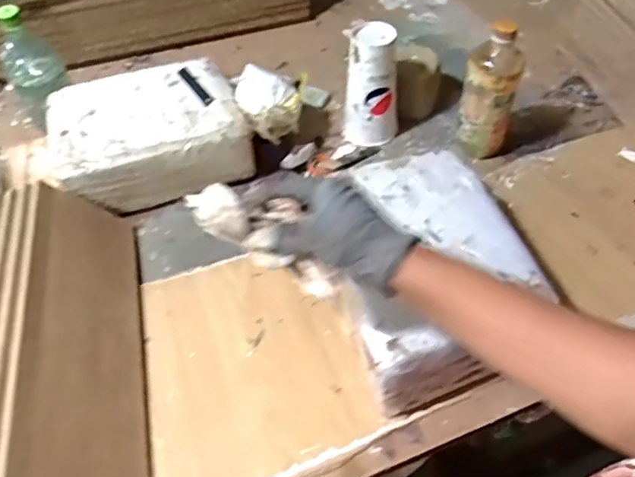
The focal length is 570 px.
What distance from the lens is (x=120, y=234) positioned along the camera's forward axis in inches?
30.88

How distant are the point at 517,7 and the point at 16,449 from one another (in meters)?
1.150

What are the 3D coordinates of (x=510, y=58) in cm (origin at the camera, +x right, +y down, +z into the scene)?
(25.9, -24.2, 76.6)

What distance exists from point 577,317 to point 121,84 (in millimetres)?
727

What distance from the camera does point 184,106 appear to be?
2.715 ft

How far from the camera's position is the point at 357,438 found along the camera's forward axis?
1.890ft

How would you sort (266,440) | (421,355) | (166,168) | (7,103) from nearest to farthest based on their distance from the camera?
(421,355), (266,440), (166,168), (7,103)

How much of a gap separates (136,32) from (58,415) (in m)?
0.777

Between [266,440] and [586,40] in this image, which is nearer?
[266,440]

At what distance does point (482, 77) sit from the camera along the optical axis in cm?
76.9

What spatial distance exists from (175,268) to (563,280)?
511mm

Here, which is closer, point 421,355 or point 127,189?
point 421,355

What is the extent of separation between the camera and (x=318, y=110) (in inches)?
37.52

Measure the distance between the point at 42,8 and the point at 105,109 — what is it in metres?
0.327

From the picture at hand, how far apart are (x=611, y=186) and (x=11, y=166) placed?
33.82 inches

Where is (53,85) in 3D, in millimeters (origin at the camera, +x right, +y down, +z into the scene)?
(-411, -238, 897)

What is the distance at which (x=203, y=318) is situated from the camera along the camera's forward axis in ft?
2.301

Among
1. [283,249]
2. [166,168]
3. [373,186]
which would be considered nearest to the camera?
[283,249]

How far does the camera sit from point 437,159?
2.429 feet

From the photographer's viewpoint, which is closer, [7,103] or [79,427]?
[79,427]

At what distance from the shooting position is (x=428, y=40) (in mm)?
1143

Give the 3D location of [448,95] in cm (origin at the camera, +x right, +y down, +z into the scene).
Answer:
(22.1, -24.1, 96.2)

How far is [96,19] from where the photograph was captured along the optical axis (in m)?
1.042
